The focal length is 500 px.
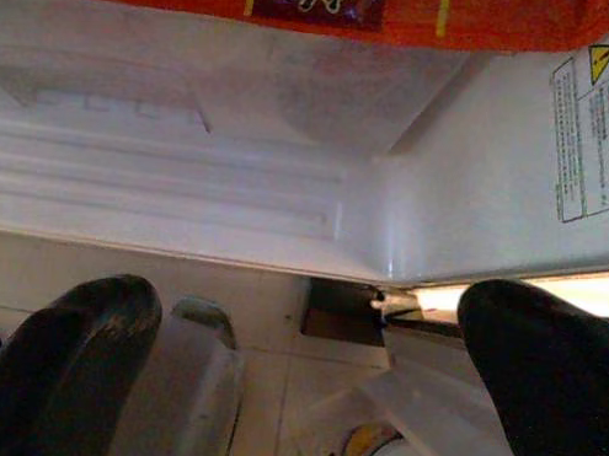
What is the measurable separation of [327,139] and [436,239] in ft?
0.431

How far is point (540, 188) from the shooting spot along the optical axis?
0.762ft

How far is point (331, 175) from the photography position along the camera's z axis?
48.3 centimetres

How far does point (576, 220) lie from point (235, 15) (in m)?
0.159

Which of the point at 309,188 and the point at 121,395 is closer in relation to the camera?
the point at 121,395

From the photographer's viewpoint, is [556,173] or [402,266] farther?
[402,266]

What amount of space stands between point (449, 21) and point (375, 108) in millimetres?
161

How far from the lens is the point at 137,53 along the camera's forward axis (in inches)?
12.55

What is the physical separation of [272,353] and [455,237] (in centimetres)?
32.0

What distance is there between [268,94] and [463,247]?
171mm

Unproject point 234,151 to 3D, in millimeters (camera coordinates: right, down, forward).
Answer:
(-68, -73, 478)

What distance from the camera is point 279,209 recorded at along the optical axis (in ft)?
1.579

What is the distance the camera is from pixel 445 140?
35.5 centimetres

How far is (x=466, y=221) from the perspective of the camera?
321 mm

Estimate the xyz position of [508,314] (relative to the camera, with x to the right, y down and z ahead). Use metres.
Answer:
(0.036, 0.015, 0.089)

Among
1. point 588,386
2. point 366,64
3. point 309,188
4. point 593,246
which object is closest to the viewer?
point 588,386

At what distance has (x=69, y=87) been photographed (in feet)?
1.365

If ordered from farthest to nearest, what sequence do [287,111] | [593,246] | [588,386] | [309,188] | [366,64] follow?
[309,188] > [287,111] > [366,64] > [593,246] > [588,386]

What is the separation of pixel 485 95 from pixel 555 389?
0.245 meters

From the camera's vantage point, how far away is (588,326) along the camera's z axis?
76 mm

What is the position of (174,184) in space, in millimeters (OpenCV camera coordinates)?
(-126, -41, 476)

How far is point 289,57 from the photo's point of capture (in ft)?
0.975

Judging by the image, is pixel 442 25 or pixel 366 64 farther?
pixel 366 64
